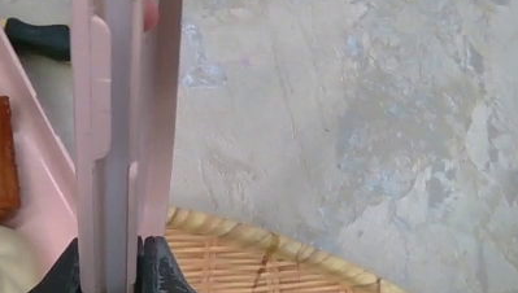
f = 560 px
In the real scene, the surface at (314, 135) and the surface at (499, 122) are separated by 14.3 cm, point to point.
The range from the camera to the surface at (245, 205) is 34.1 cm.
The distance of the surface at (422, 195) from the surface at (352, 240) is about 6.2 cm.
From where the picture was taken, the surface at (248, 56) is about 37.7 cm away.
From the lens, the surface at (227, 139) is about 35.2 cm away.
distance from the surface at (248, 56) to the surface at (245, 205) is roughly 10.2 cm
